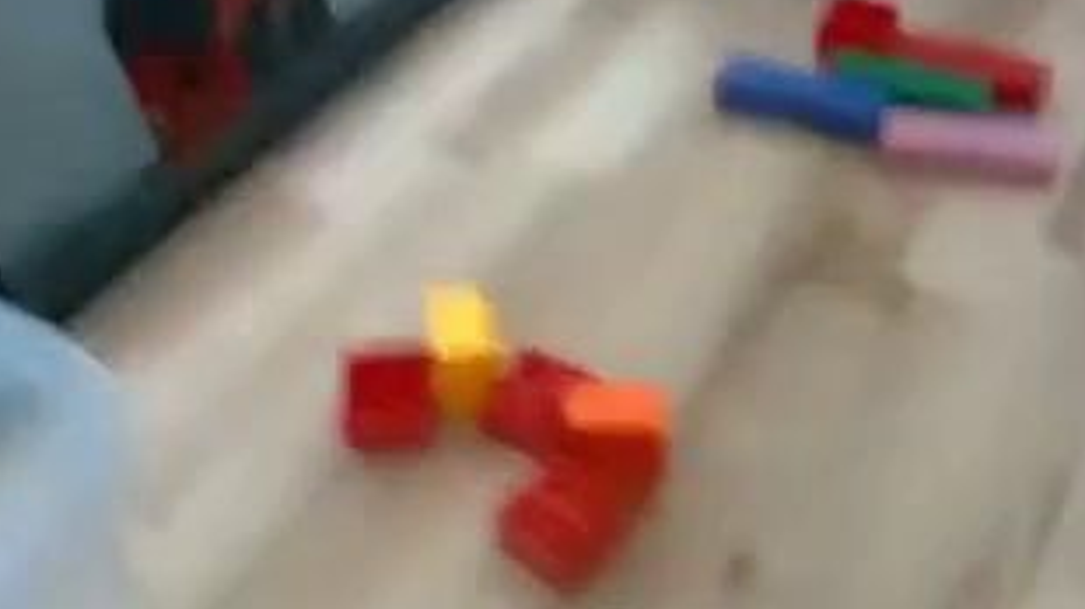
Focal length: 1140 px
The red block at pixel (390,411) has a width of 1.2 inches.
Along the camera's viewing axis, the red block at pixel (390,411) is 15.2 inches out.
